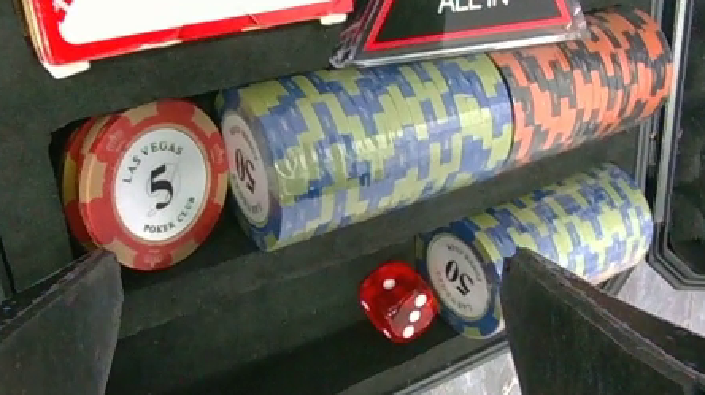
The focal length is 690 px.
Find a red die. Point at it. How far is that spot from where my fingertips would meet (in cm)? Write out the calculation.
Where the fingertips would meet: at (308, 260), depth ≈ 15.0 cm
Red die: at (396, 292), depth ≈ 20.8 cm
Ahead = object depth - fingertip depth = 20.8 - 15.0 = 5.8 cm
Right of the fingertips ≈ 2.6 cm
Down from the fingertips ≈ 1.6 cm
Straight-line distance = sqrt(ahead^2 + right^2 + down^2) = sqrt(5.8^2 + 2.6^2 + 1.6^2) = 6.6 cm
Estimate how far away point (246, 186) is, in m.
0.159
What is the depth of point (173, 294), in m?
0.158
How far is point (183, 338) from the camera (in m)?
0.190
